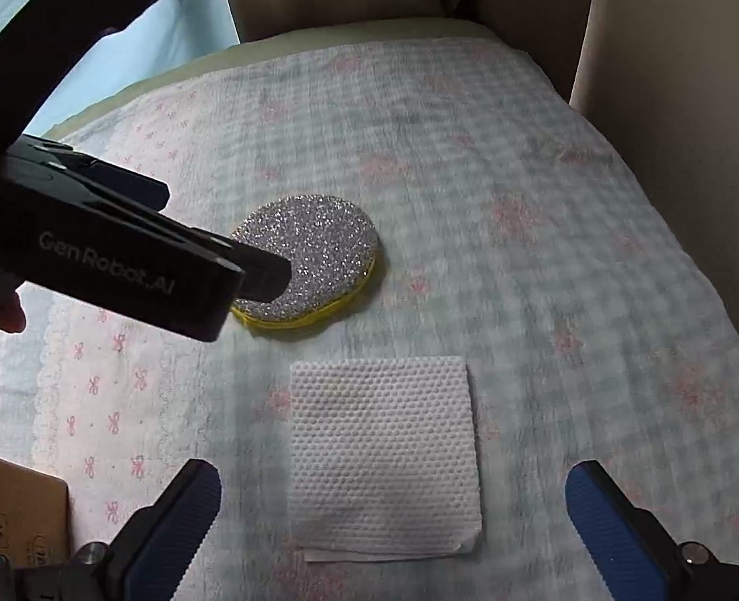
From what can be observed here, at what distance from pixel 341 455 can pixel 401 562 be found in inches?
2.53

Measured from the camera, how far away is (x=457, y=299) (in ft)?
0.812

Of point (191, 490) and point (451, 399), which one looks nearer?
point (191, 490)

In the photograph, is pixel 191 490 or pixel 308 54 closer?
pixel 191 490

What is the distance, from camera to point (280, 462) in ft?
0.687

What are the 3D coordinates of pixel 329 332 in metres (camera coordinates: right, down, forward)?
(-0.024, 0.019, 0.246)

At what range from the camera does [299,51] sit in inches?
18.33

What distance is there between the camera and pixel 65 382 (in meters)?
0.256

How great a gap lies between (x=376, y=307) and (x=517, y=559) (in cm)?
16.6

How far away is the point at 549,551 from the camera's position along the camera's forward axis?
0.538ft

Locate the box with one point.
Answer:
[8, 512]

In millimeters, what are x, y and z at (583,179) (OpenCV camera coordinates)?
(172, -104, 294)

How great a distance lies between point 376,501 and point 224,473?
89 mm

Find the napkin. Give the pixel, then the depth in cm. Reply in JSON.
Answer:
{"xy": [383, 460], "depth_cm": 20.0}

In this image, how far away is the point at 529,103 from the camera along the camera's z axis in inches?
13.84

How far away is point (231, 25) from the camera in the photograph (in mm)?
665

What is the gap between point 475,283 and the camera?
25.2 cm

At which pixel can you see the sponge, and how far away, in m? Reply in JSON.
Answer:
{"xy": [315, 246], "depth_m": 0.263}

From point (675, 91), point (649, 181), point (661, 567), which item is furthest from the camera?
point (649, 181)

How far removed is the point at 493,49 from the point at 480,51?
0.017 metres
